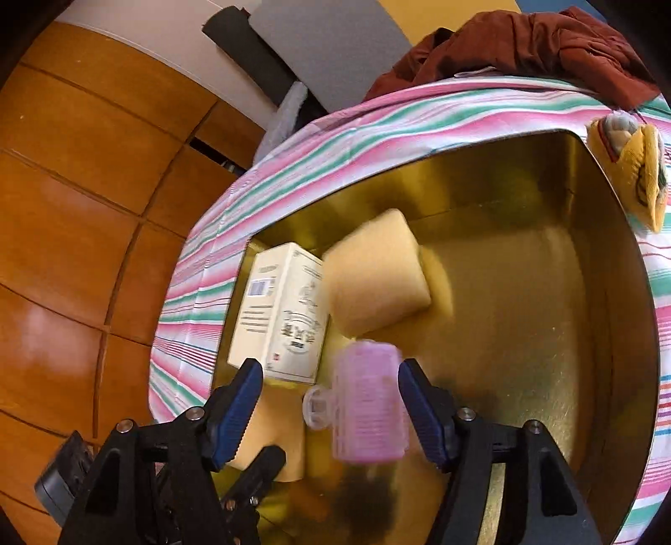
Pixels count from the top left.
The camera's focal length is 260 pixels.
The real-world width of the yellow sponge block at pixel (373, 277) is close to sixty-four millimetres.
